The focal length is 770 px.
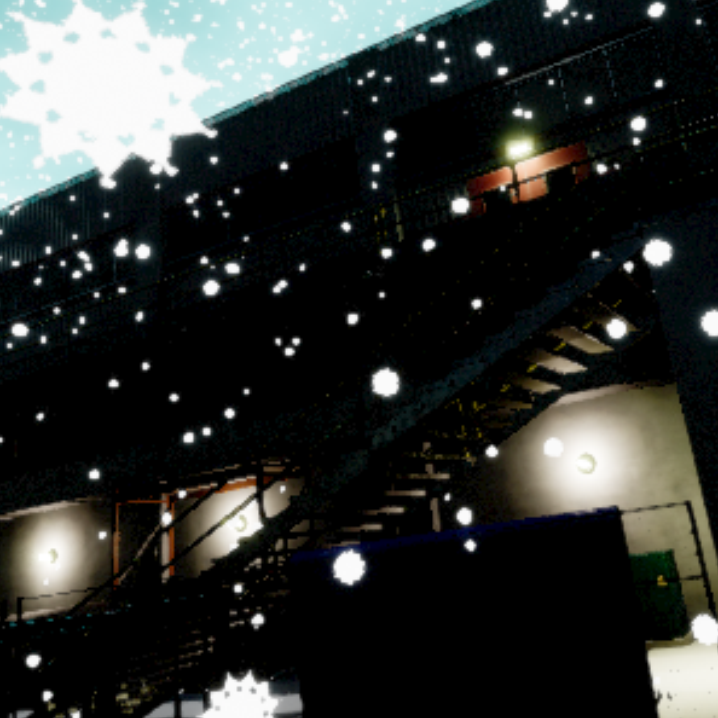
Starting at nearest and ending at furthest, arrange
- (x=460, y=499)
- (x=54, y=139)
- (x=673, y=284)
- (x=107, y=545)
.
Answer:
(x=54, y=139)
(x=673, y=284)
(x=460, y=499)
(x=107, y=545)

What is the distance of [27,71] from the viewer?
562 mm

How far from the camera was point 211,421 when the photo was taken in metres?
21.6

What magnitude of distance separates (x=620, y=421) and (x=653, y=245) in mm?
11755

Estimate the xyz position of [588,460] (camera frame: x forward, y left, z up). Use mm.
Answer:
(15751, -4745, -2014)

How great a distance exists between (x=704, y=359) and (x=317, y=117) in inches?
639

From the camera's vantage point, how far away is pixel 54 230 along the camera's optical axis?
2672 cm

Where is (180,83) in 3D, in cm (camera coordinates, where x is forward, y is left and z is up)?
(59, 14, 21)

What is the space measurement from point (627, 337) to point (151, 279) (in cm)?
1624

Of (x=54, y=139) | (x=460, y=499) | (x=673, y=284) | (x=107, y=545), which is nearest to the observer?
(x=54, y=139)

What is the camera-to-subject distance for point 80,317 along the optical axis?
2432 cm

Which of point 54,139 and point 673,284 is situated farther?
point 673,284

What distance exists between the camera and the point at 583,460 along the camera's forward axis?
15530 mm

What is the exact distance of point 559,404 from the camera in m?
16.3

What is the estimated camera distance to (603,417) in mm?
15790

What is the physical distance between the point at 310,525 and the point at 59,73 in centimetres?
1917

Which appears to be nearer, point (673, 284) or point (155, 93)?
point (155, 93)

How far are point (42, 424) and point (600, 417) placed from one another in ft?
57.3

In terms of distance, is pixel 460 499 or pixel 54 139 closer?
pixel 54 139

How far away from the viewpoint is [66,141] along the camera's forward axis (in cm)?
56

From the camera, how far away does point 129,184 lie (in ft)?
82.2

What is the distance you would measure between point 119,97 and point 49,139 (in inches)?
2.3

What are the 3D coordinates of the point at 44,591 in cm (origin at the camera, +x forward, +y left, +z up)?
(2411, 875, -637)
